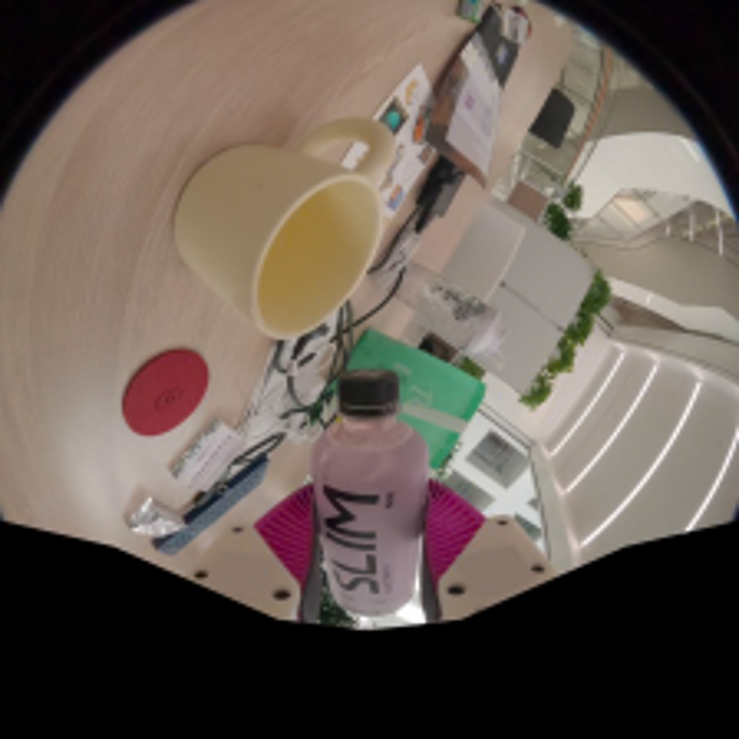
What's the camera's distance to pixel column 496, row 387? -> It's about 669.1 cm away.
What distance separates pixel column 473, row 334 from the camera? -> I'd say 43.3 cm.
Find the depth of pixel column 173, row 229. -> That's 11.8 cm.
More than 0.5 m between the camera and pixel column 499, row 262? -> yes
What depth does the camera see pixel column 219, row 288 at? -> 11.8 cm.
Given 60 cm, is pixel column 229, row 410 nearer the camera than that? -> yes
